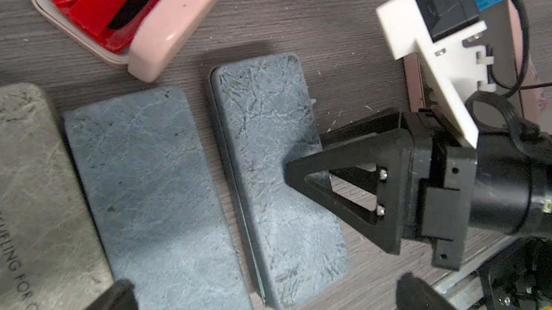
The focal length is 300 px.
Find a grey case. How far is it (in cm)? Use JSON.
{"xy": [265, 127], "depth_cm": 19.8}
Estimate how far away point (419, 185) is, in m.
0.157
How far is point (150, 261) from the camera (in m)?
0.160
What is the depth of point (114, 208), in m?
0.155
